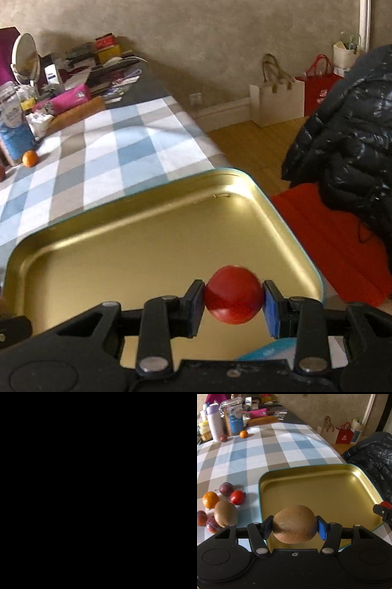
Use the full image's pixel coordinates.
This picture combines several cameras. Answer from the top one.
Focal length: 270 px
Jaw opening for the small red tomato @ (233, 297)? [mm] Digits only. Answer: 28
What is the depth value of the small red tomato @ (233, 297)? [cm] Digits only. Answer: 11.9
